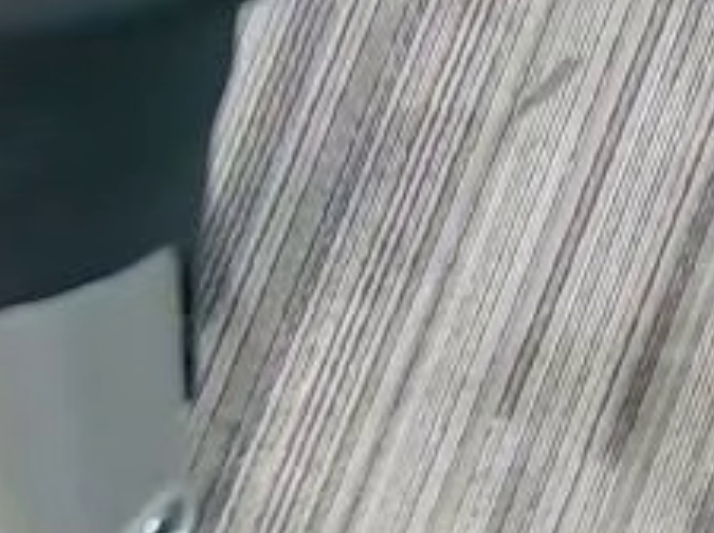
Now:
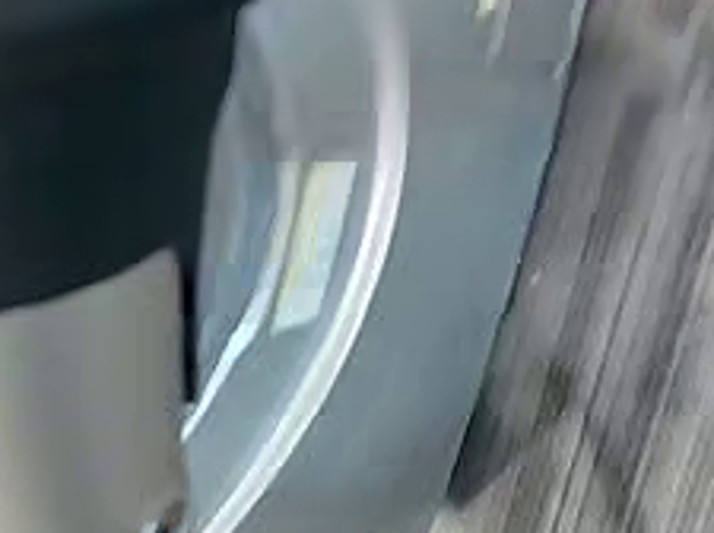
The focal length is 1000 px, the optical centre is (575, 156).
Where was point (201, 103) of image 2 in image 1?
on the gripper
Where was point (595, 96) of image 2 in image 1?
hidden
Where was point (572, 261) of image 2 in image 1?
out of view
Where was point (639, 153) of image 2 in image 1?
hidden
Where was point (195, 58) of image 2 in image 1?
on the gripper
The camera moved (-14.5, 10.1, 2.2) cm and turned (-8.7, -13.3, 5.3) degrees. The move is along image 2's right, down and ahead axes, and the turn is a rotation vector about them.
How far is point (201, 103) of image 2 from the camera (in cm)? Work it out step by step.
Same point in image 1: it moves with the camera, so can't triangulate
Depth by eye ≈ 6.5 cm
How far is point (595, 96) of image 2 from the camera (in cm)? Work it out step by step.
Same point in image 1: hidden, so can't triangulate
Depth by eye ≈ 67.1 cm
